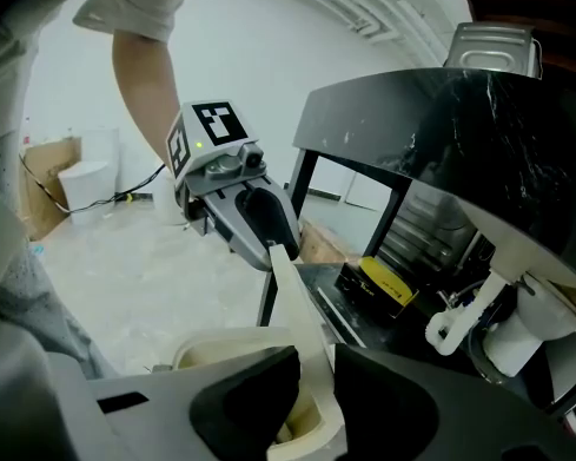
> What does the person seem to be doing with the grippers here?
Handling a long, pale object over a bin.
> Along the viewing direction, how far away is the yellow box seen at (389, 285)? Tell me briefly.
Approximately 51.0 cm.
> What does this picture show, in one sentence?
It shows a close view of two grippers at a long, pale object above a cream-coloured bin, beside a shiny black table in a room with white walls.
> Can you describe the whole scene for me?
A hand-held gripper with black-and-white square markers reaches in from above and meets a long, pale object, which is also between the dark fingers in the foreground. A cream-coloured bin sits below, and a dark table with a shelf holding a yellow and black item stands to the right. The background has a pale floor, a white wall and a few containers.
